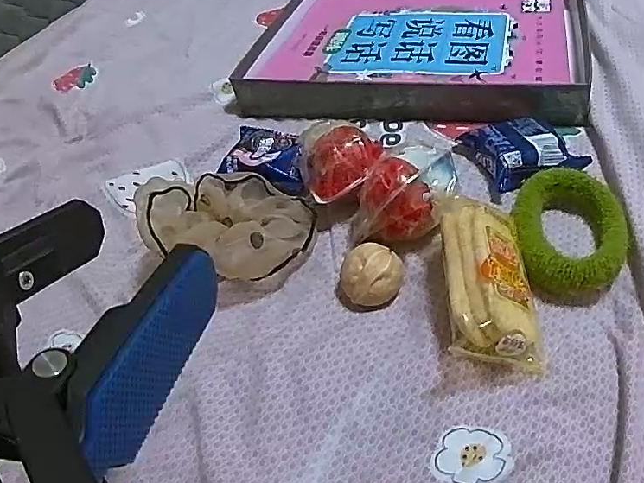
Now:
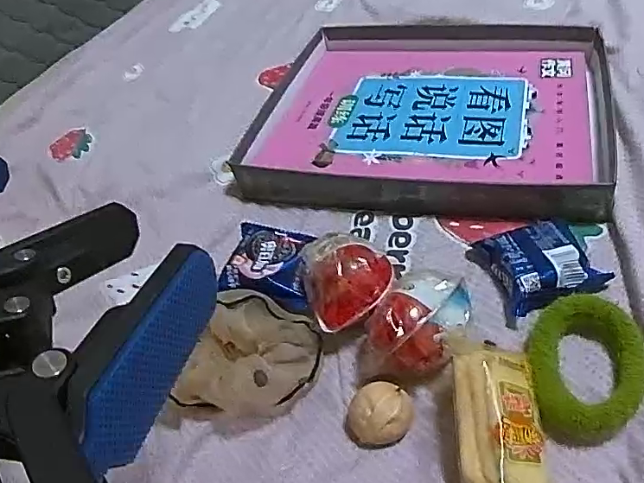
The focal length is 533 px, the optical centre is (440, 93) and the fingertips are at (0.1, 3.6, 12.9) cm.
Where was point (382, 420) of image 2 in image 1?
[373, 275]
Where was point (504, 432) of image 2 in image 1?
[491, 268]
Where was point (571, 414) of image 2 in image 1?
[557, 268]
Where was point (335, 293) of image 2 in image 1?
[330, 166]
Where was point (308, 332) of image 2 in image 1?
[302, 208]
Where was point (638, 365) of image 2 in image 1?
[618, 229]
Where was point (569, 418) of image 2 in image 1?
[555, 273]
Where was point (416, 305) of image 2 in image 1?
[406, 167]
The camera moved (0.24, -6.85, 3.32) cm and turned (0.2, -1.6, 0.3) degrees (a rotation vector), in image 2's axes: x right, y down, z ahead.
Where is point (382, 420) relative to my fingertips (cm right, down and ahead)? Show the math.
Same point in image 1: (373, 275)
Lens distortion: too large to triangulate
Depth ≈ 22.8 cm
Right of the camera ≈ -2.9 cm
Down from the camera ≈ 16.3 cm
Offset = (right, down, depth) - fingertips = (-2.9, 16.3, 22.8) - (0.1, 3.6, 12.9) = (-3.0, 12.7, 9.9) cm
Would the fingertips close on that exact spot? no
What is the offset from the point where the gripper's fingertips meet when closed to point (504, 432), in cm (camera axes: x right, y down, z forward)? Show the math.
Same point in image 1: (491, 268)
Lens distortion: too large to triangulate
Depth ≈ 20.1 cm
Right of the camera ≈ 2.9 cm
Down from the camera ≈ 15.1 cm
Offset = (right, down, depth) - fingertips = (2.9, 15.1, 20.1) - (0.1, 3.6, 12.9) = (2.8, 11.5, 7.2) cm
Would the fingertips close on that exact spot? no
